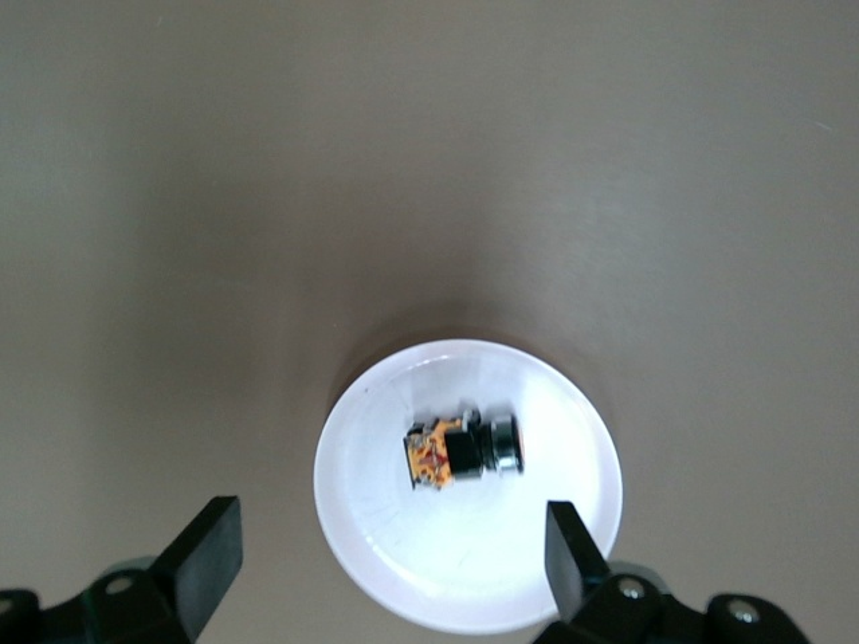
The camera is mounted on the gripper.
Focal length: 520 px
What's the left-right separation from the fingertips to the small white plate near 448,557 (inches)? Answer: right: 0.9 in
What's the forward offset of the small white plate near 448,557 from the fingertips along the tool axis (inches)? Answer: 6.1 in
